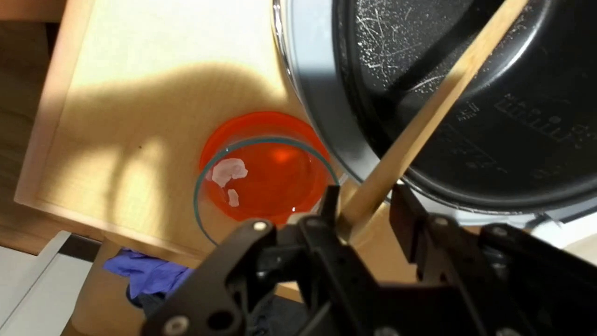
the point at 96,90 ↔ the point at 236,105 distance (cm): 15
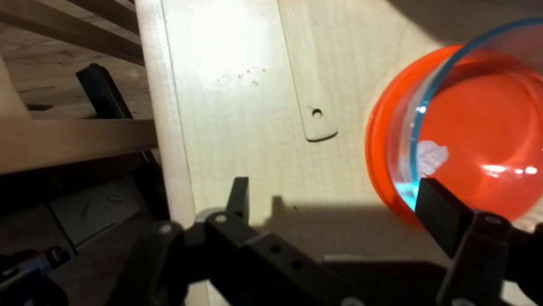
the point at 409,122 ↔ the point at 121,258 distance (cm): 119
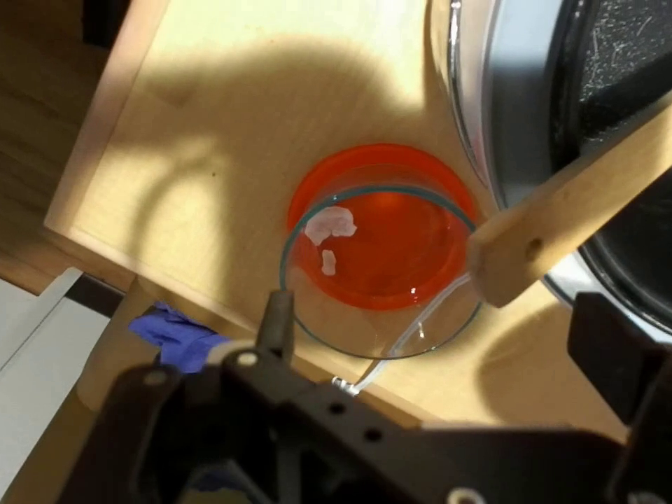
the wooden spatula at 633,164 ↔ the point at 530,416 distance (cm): 46
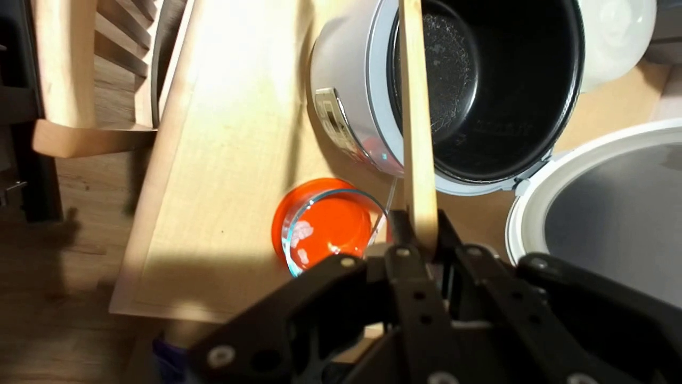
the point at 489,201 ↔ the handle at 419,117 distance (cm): 63
